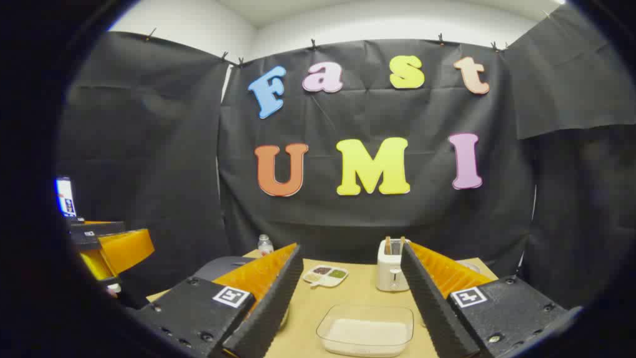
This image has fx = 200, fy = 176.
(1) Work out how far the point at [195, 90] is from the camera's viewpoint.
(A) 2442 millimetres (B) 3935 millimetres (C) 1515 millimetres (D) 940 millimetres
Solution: D
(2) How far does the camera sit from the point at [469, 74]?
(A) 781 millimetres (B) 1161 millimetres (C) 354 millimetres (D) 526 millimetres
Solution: A
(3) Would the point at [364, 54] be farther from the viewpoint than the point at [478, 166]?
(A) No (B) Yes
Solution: B
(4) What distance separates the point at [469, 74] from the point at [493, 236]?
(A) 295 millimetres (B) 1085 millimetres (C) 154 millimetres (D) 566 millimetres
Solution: B
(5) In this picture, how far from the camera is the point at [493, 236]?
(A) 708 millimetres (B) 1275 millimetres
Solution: A
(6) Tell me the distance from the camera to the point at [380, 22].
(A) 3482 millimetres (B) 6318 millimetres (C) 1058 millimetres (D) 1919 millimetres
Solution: C
